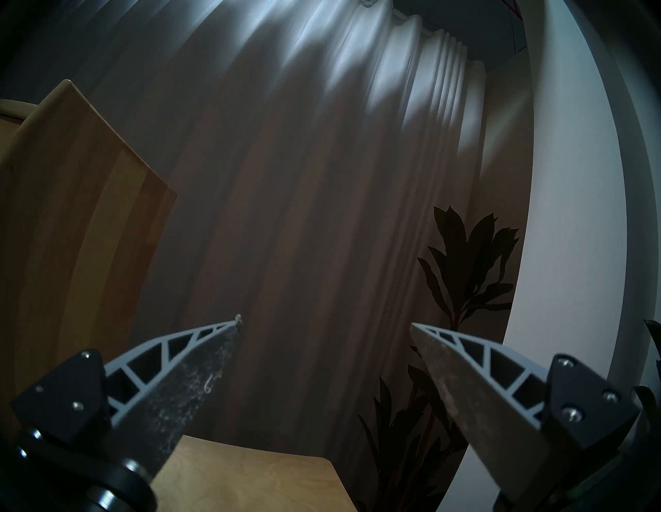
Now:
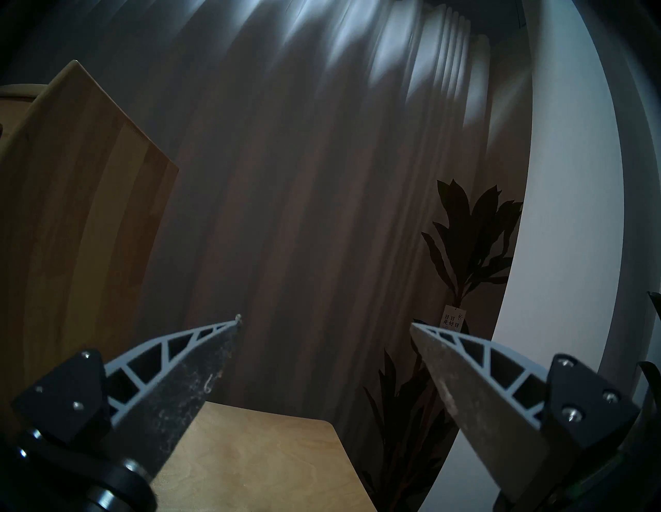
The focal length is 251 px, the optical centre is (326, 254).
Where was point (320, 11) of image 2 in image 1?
[321, 34]
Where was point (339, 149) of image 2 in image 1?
[337, 172]
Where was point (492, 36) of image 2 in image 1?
[487, 61]
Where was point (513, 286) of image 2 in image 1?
[516, 320]
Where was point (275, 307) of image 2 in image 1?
[268, 332]
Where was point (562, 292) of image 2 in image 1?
[565, 327]
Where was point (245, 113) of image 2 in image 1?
[244, 134]
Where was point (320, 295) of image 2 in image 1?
[315, 320]
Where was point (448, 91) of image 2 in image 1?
[444, 117]
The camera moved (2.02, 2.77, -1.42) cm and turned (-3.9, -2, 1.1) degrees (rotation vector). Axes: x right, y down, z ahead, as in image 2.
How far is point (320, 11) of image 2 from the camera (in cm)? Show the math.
Same point in image 1: (321, 34)
Lens distortion: too large to triangulate
Estimated depth ≈ 102.6 cm
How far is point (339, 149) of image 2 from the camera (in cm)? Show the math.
Same point in image 1: (337, 172)
Lens distortion: small
Without the rotation = (337, 172) rotated by (3.9, 2, -1.1) degrees = (344, 152)
Shift in x = 344 − 339 = 5 px, too small to triangulate
Estimated depth ≈ 105.1 cm
